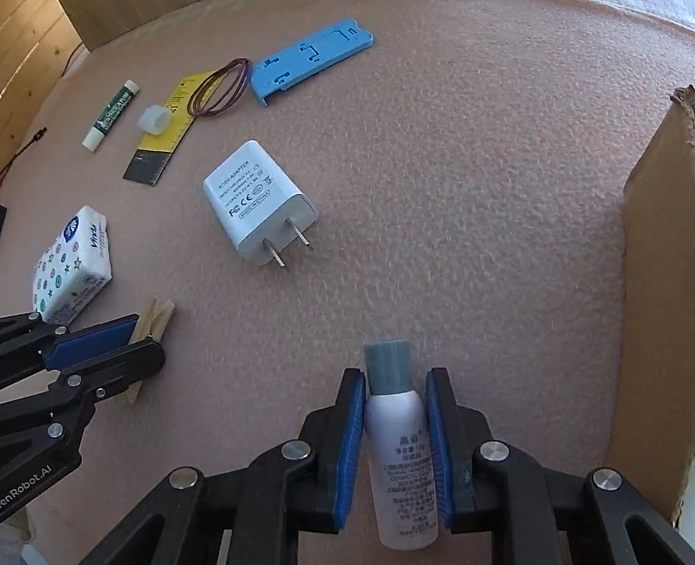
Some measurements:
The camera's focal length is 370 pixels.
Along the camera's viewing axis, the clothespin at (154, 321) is 179 mm out.
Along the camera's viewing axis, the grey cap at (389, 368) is 116 mm out.
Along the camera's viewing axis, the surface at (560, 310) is 124 mm out.
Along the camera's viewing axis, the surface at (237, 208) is 156 mm out.
